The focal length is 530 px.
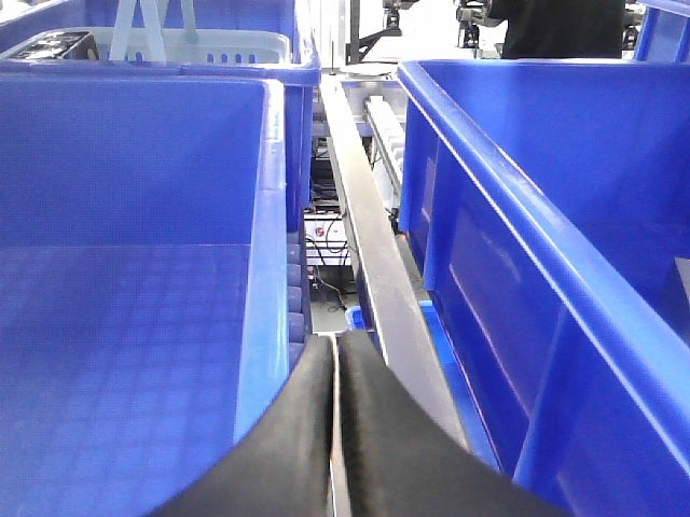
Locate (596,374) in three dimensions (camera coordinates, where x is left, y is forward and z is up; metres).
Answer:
(-0.102, 0.205, -0.054)

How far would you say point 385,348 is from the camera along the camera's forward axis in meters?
0.36

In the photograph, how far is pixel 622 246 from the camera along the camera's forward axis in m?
0.52

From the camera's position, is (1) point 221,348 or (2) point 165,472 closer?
(2) point 165,472

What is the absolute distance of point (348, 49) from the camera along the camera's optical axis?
2151 mm

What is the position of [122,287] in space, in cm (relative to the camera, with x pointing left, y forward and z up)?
(17.3, 44.3, -4.4)

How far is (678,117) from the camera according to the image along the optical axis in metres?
0.51

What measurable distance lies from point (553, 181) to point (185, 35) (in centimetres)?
44.1

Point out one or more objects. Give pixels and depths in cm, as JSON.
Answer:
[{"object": "pale slotted basket", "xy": [204, 45], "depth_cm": 62.9}]

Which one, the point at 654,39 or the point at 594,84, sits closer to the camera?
the point at 594,84

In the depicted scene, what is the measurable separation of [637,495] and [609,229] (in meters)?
0.42

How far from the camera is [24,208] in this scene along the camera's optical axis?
0.47m

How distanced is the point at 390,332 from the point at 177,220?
0.739ft

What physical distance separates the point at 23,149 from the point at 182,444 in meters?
0.28

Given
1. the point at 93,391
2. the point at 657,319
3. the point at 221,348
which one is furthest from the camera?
the point at 221,348

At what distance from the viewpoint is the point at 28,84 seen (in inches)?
16.20

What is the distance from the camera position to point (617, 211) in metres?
0.56

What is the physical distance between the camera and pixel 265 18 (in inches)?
34.21
